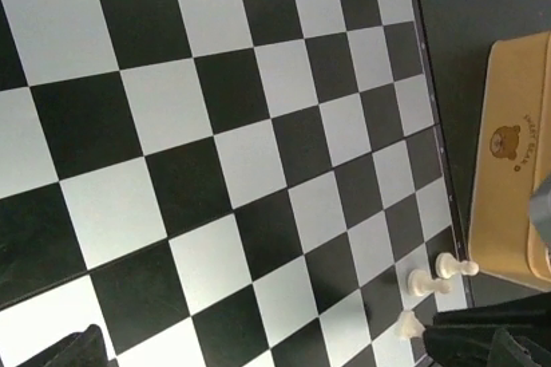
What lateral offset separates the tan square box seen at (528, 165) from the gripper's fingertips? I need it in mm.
right: 154 mm

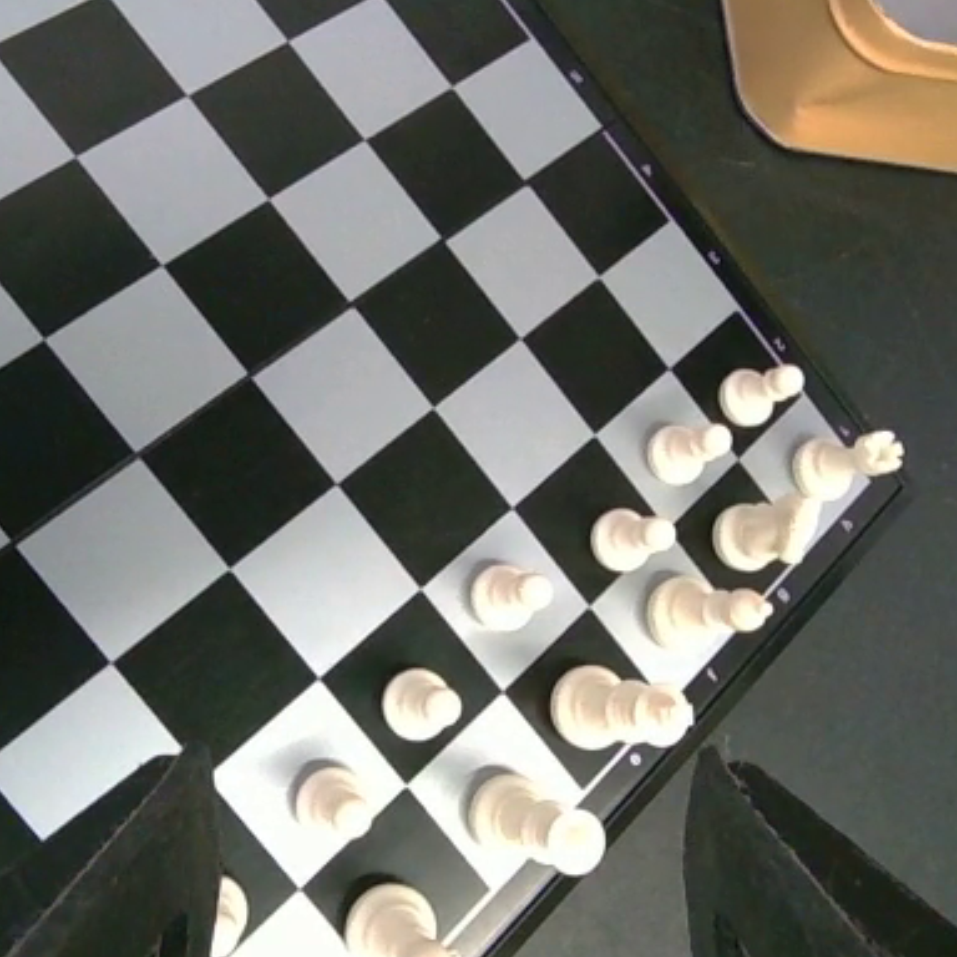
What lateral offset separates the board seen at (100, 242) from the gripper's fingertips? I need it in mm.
left: 81 mm

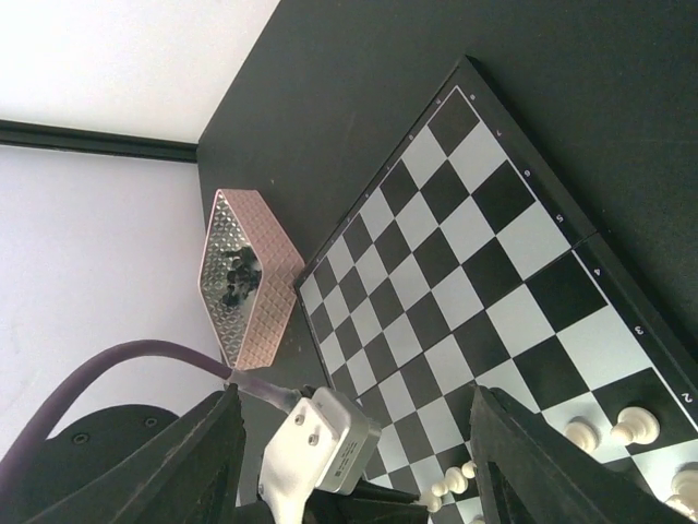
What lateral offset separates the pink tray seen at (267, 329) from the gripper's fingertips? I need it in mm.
left: 98 mm

